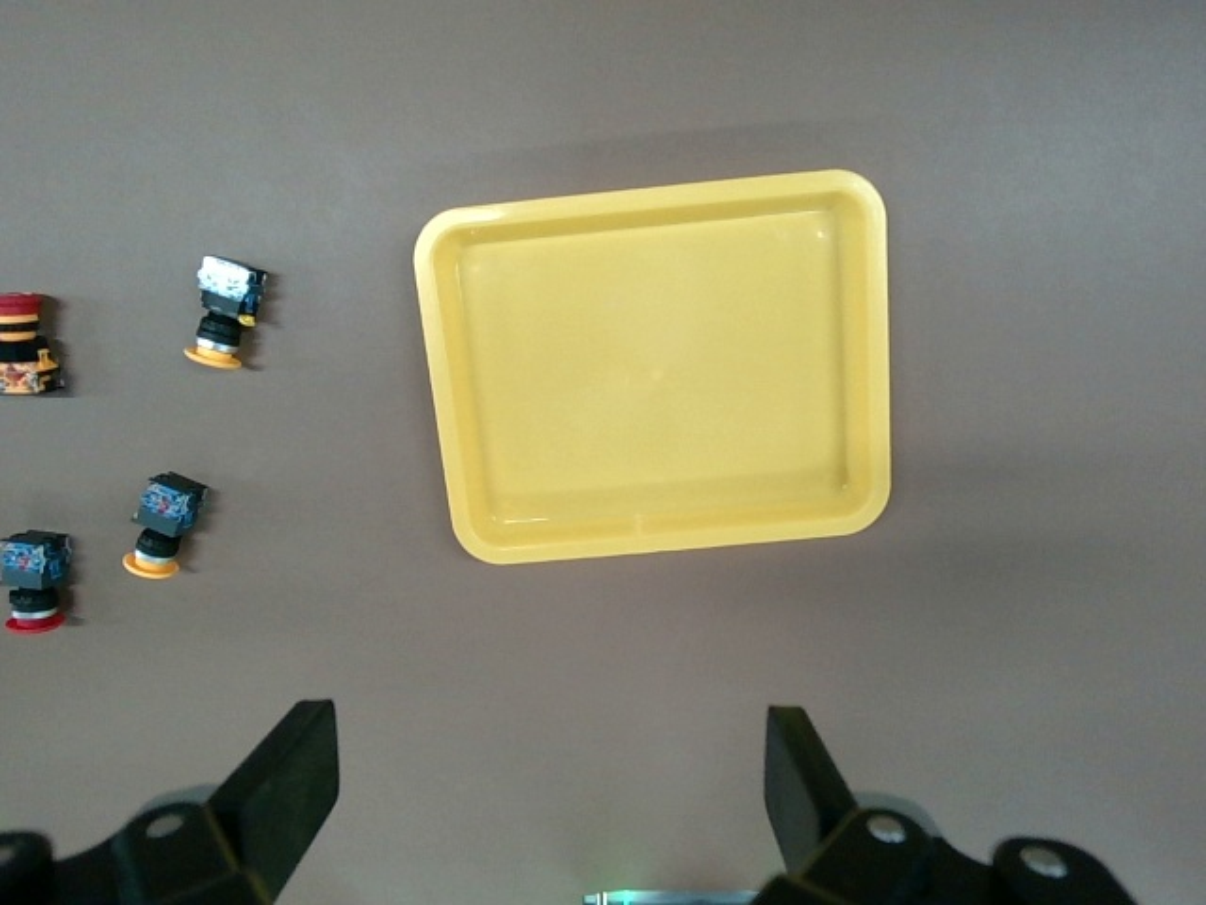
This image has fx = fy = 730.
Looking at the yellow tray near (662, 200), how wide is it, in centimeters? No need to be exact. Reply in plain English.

From the image, the width of the yellow tray near (662, 200) is estimated at 34 cm.

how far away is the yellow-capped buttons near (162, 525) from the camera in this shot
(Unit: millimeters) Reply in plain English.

The yellow-capped buttons near (162, 525) has a depth from the camera of 558 mm.

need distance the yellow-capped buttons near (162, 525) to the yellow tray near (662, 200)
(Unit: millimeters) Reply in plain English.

Taking depth into account, the yellow-capped buttons near (162, 525) and the yellow tray near (662, 200) are 449 mm apart.

